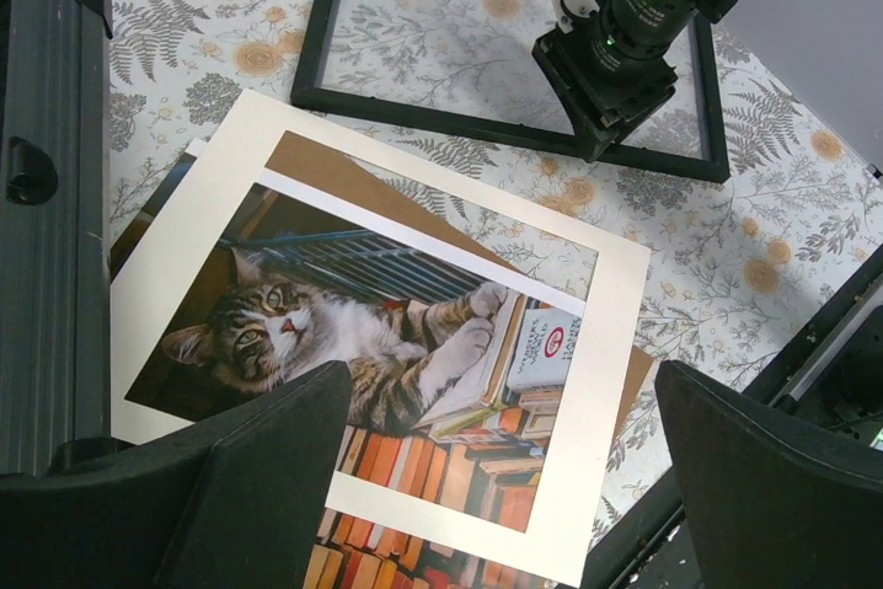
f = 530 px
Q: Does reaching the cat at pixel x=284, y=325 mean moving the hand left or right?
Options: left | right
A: left
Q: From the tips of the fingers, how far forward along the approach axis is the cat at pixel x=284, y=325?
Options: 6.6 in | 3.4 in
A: 6.6 in
